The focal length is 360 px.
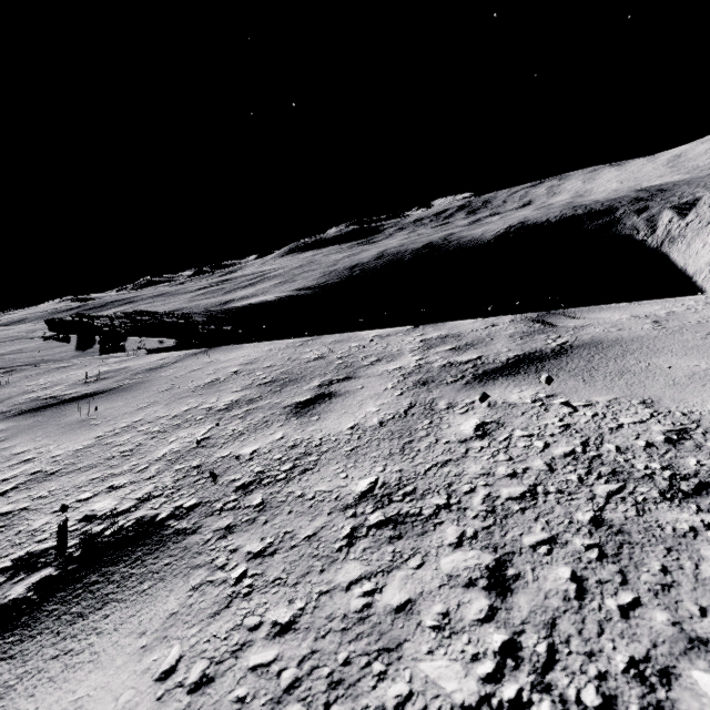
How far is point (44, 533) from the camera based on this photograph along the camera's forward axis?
4.44 ft

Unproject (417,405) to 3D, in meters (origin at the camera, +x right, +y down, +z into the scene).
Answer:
(0.33, 0.27, 1.89)

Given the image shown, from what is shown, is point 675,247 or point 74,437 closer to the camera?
point 74,437

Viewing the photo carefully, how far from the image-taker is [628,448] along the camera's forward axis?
1.18 meters

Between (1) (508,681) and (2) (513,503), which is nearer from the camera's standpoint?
(1) (508,681)

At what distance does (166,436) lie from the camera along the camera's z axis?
2.16 meters

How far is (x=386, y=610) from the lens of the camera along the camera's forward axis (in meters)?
0.78

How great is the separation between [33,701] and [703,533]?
1.50 metres

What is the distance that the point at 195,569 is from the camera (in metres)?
1.01

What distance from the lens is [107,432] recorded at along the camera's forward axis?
8.18 feet

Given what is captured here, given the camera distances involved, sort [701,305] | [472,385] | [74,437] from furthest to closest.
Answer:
[701,305] > [74,437] > [472,385]

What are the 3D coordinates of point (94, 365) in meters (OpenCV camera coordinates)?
(-3.80, 0.15, 5.18)

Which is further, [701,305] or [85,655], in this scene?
[701,305]

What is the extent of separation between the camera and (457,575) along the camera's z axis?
832mm

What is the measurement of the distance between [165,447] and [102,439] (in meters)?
0.70

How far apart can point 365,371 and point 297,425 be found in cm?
97

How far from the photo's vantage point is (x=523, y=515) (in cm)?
98

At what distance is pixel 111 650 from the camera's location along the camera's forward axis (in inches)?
31.9

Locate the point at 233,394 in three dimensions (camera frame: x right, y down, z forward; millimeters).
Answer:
(-968, 314, 2830)

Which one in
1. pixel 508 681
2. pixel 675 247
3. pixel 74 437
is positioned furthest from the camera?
pixel 675 247

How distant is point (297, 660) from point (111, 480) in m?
1.44

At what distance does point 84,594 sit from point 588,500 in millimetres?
1433

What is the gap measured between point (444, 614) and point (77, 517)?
4.82ft
